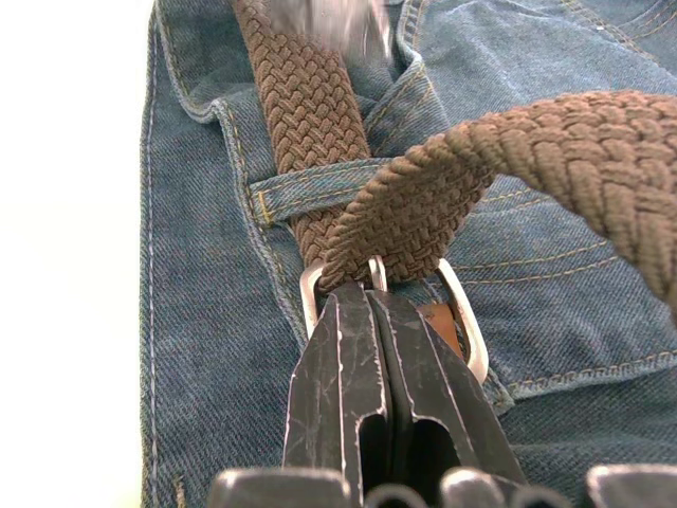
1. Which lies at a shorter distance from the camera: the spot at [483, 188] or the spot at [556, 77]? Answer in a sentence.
The spot at [483, 188] is closer to the camera.
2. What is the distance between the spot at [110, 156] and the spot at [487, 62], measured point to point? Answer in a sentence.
That's roughly 156 millimetres.
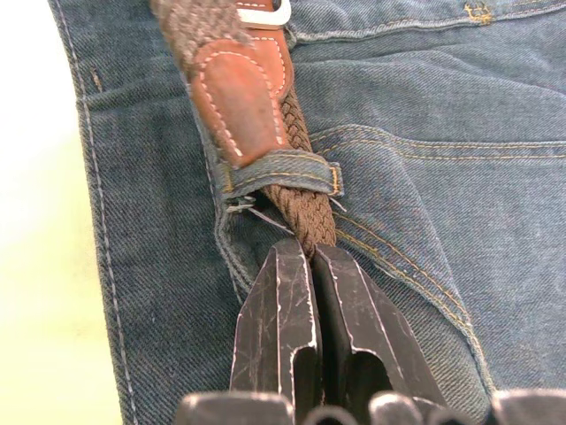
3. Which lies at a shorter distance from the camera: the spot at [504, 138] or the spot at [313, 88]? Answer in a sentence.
The spot at [313, 88] is closer to the camera.
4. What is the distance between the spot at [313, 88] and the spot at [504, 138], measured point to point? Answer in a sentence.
That's roughly 103 millimetres.
